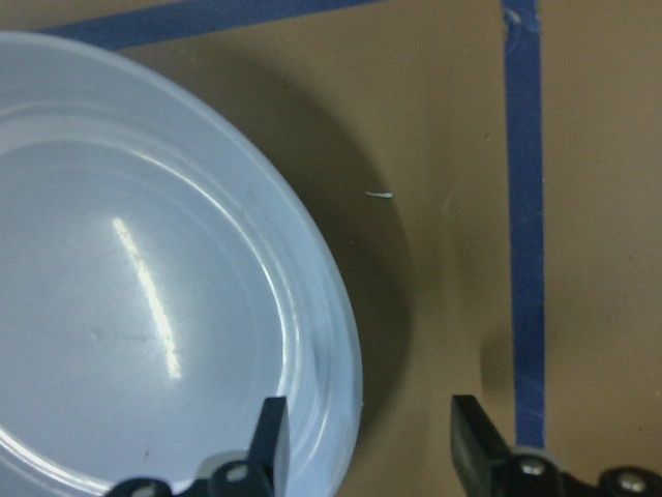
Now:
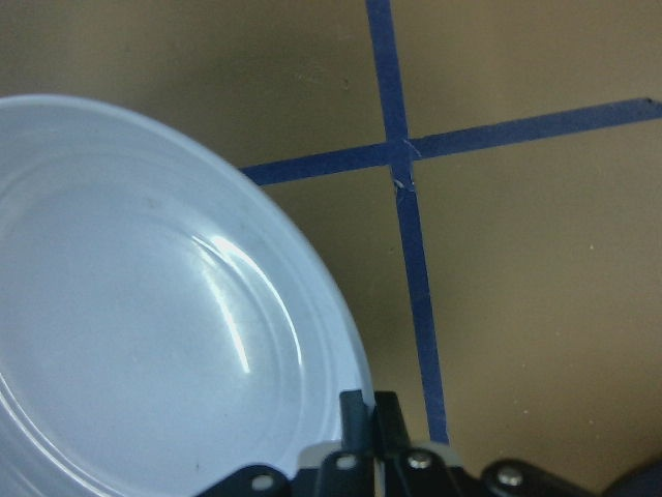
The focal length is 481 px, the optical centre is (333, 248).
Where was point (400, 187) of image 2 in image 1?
[515, 24]
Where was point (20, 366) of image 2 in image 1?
out of view
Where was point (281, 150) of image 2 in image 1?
out of view
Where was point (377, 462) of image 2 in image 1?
on the gripper
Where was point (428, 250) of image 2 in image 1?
[550, 138]
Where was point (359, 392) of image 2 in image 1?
on the gripper
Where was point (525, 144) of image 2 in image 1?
out of view
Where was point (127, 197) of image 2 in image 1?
out of view
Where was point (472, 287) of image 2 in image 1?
[615, 205]
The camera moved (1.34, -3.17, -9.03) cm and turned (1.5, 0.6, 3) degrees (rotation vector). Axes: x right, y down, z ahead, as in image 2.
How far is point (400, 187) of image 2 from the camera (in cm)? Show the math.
Same point in image 1: (515, 24)
Lens distortion: small
Corrected for the turn = (515, 24) rotated by (-1.5, -0.6, -3) degrees = (496, 31)
Shift in y = 31 - 187 = -156 px
Pixels from centre = 31 - 248 = -217 px
Depth = (focal length * move down - pixels from centre * move ahead) / shift = (481 * (-3.17) - (-217) * (-9.03)) / (-156) = (-1524.77 - 1959.51) / (-156) = -3484.28 / (-156) = 22.3 cm
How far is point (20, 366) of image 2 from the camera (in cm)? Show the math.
Same point in image 1: out of view, so can't triangulate
Depth ≈ 19.8 cm
